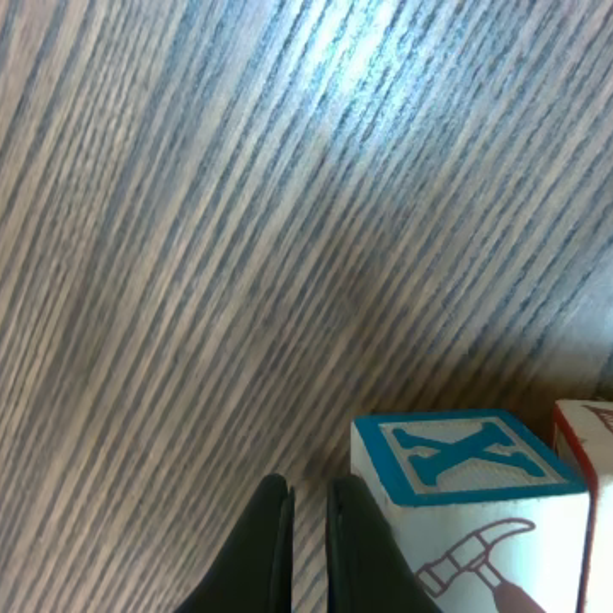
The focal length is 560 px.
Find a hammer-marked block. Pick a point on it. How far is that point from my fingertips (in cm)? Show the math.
Where the fingertips would meet: pixel (300, 503), depth ≈ 9.5 cm
Hammer-marked block: pixel (481, 496), depth ≈ 7.6 cm
Ahead = object depth - fingertip depth = 7.6 - 9.5 = -1.9 cm
Right of the fingertips ≈ 2.5 cm
Down from the fingertips ≈ -0.8 cm
Straight-line distance = √(ahead² + right² + down²) = √((-1.9)² + 2.5² + (-0.8)²) = 3.2 cm
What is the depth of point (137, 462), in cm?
12.6
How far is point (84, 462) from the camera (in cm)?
12.9
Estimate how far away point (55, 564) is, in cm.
13.8
